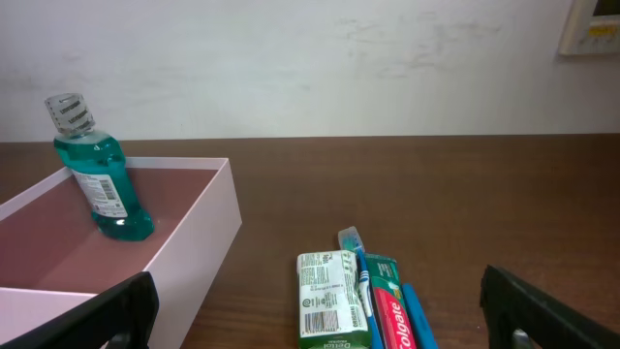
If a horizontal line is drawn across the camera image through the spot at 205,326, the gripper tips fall above it.
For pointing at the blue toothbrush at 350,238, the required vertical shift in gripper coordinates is down.
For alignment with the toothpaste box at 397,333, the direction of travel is right.
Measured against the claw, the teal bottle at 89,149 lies left.
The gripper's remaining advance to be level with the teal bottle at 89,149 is 9 in.
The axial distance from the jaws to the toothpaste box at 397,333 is 4 in.
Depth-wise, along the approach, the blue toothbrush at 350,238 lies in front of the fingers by 8 in.
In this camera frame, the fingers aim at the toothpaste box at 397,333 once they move down.
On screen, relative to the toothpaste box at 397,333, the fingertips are higher.
